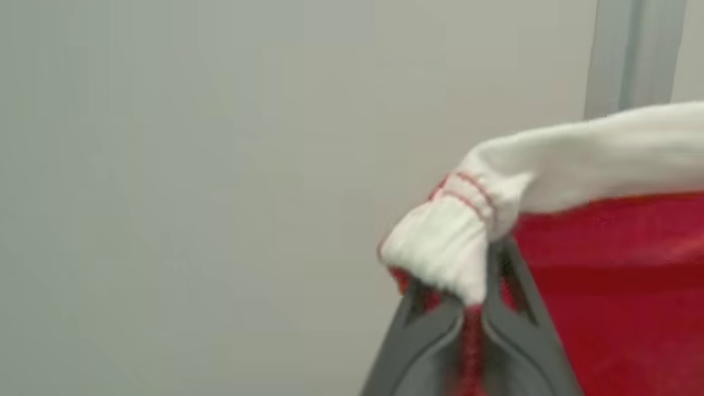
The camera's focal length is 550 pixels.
(1) Please report the distance between the lens and pixel (213, 95).
Solution: 13 inches
(2) Tell me the distance from the viewpoint to pixel (19, 131).
Solution: 13 inches
(3) Where along the depth axis is pixel (163, 203), counting from the camera?
Solution: 14 inches
(4) Guess how far pixel (231, 176) is from the lens.
Solution: 14 inches
(5) Roughly how far is pixel (95, 375) from pixel (163, 203) in the actual scene?
Solution: 5 inches
(6) Camera distance of pixel (129, 23)?
Solution: 13 inches
(7) Distance from camera to pixel (95, 375): does it exceed 7.1 inches? Yes or no?
Solution: yes
(8) What distance separates pixel (251, 16) from the camera?
Solution: 13 inches
